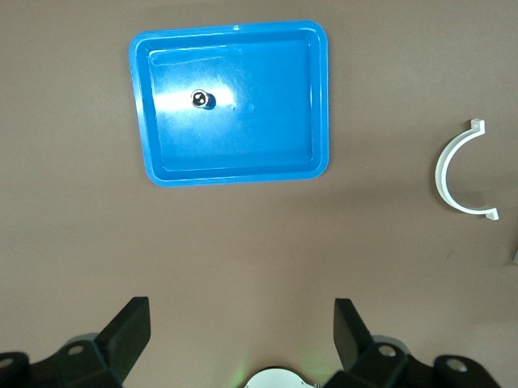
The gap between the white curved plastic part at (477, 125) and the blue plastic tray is 208 mm.
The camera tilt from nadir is 14 deg.
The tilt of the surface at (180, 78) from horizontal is 0 deg.
